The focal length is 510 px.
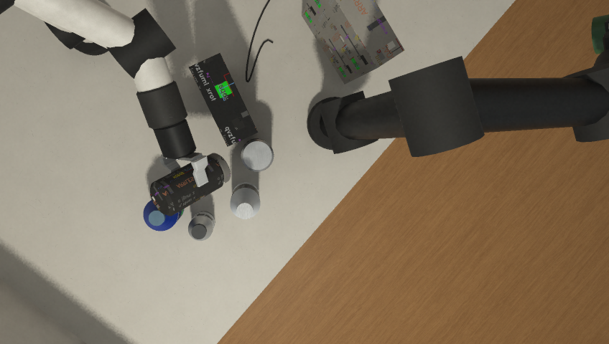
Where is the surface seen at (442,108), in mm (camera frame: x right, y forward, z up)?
(155, 573, 71)

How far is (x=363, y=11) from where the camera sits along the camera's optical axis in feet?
2.79

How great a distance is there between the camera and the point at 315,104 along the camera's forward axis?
1.12m

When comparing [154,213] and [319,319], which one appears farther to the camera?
[319,319]

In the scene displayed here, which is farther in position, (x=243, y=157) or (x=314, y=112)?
(x=314, y=112)

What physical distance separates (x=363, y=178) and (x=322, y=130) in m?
1.02

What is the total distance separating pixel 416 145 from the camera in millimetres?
602

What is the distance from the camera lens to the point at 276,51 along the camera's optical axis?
113.5 centimetres

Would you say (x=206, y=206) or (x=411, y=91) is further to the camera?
(x=206, y=206)

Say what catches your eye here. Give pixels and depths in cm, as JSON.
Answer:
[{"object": "can", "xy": [257, 155], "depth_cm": 102.7}, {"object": "bottle", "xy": [202, 226], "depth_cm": 103.3}, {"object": "box", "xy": [223, 99], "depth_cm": 93.0}]

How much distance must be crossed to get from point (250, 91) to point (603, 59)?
67.7 centimetres

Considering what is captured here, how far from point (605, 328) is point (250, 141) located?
6.755ft

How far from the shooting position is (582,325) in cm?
226.6

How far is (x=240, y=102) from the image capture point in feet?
3.06

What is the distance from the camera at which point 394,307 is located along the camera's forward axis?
216.6 cm

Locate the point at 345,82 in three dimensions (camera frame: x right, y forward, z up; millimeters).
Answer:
(90, 1137, 200)

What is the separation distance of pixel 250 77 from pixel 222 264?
42.7cm

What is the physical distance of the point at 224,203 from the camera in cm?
114.9
